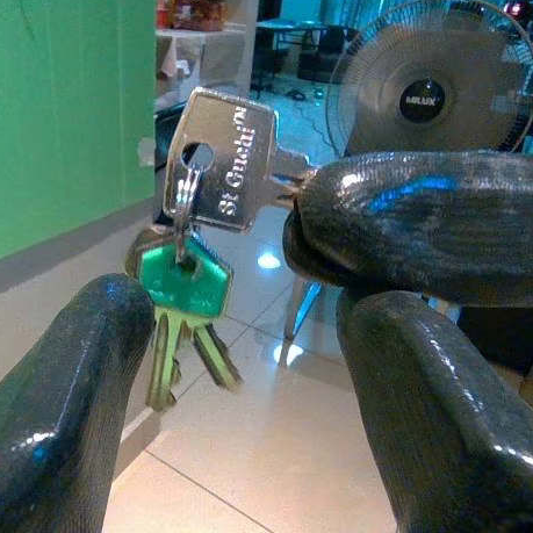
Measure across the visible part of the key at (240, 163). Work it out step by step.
Actual size ~ 2.7 cm
Edges: (223, 228), (257, 103)
Size in pixels = sqrt((257 - 223)**2 + (228 - 103)**2) = 130 px
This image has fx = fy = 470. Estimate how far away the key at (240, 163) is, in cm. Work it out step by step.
Distance from the camera = focal length * actual size / size in pixels = 470 * 2.7 / 130 = 9.8 cm
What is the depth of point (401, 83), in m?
1.11
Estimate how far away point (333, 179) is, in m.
0.09
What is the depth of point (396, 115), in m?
1.12
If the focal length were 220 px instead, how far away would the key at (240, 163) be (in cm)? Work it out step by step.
Distance from the camera = focal length * actual size / size in pixels = 220 * 2.7 / 130 = 4.6 cm
